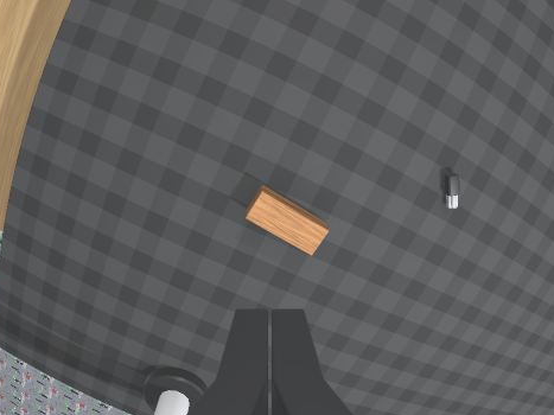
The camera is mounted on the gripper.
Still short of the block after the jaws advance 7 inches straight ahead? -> Yep.
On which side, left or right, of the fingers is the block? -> Right.
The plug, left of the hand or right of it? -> Right.
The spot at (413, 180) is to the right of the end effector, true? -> Yep.
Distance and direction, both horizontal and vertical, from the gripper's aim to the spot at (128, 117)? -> Left 5.7 inches, up 2.1 inches.
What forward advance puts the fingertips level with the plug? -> 11.0 inches.
